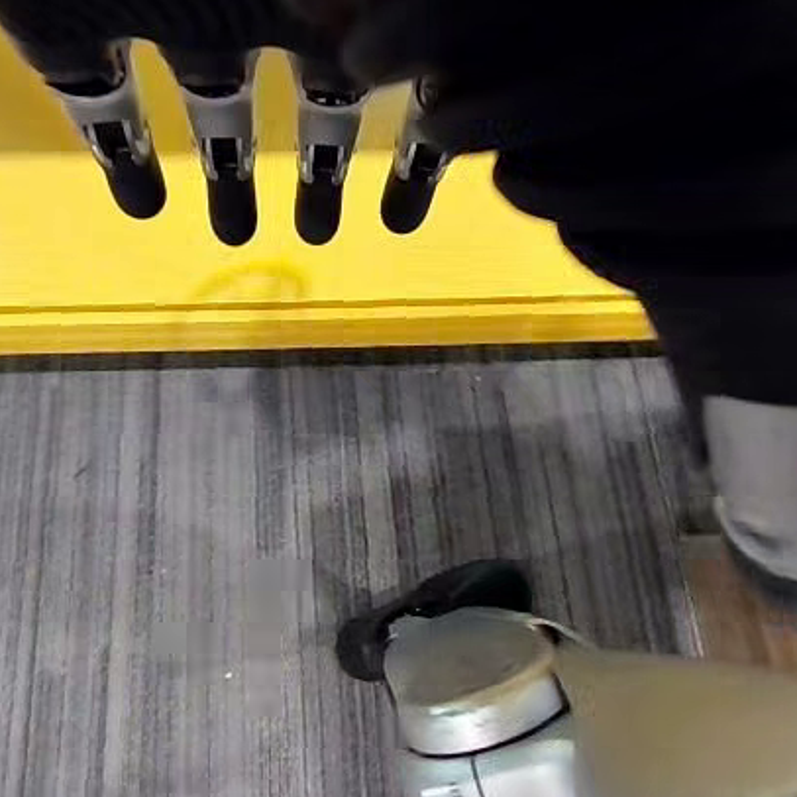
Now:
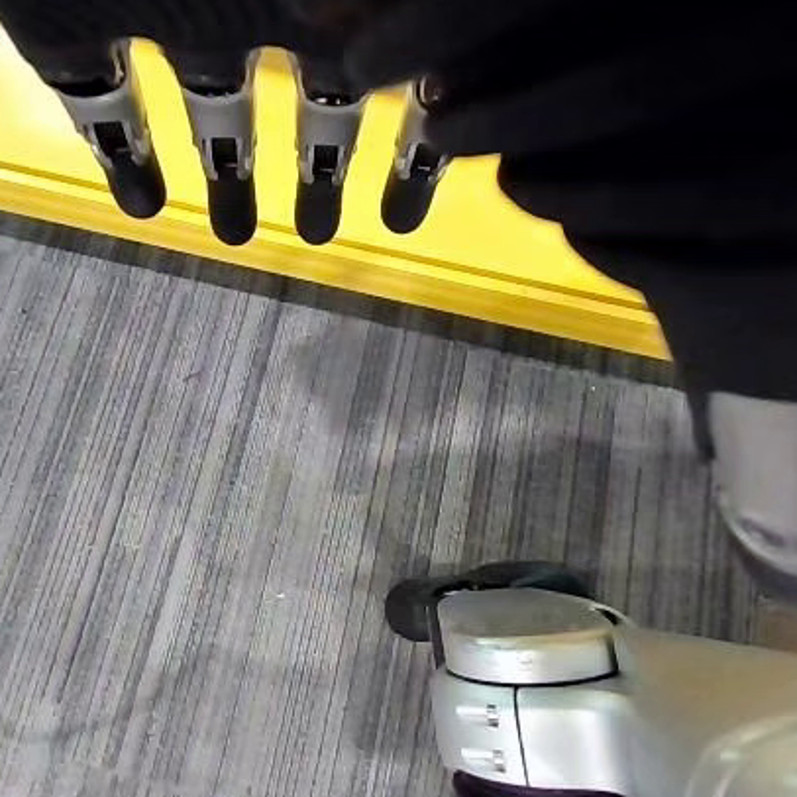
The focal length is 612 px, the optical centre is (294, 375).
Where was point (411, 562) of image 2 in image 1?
[352, 599]
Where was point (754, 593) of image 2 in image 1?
[676, 534]
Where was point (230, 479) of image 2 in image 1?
[148, 569]
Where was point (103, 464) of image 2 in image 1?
[5, 591]
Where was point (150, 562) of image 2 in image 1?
[81, 682]
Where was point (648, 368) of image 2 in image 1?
[525, 350]
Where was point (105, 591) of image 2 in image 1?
[39, 727]
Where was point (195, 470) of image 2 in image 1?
[108, 569]
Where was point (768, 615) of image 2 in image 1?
[694, 552]
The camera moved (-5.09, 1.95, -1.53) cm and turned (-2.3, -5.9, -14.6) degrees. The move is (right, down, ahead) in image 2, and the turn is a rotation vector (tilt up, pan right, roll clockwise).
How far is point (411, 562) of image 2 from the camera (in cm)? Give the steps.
Same point in image 1: (352, 599)
Lens distortion: small
With the camera's turn undone = (352, 599) rotated by (2.3, 5.9, 14.6) degrees = (359, 589)
Disparity in x = 359 - 411 = -52 px
Pixels from centre = 359 - 294 = 65 px
Depth = (focal length * move right - pixels from centre * move ahead) / disparity = (612 * (-5.09) - 65 * (-1.53)) / (-52) = (-3115.08 - (-99.45)) / (-52) = -3015.63 / (-52) = 58.0 cm
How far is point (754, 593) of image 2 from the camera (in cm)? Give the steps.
Same point in image 1: (676, 534)
Lens distortion: small
With the camera's turn undone = (676, 534) rotated by (2.3, 5.9, 14.6) degrees = (709, 622)
Disparity in x = 709 - 754 = -45 px
Pixels from centre = 709 - 294 = 415 px
Depth = (focal length * move right - pixels from centre * move ahead) / disparity = (612 * (-5.09) - 415 * (-1.53)) / (-45) = (-3115.08 - (-634.95)) / (-45) = -2480.13 / (-45) = 55.1 cm
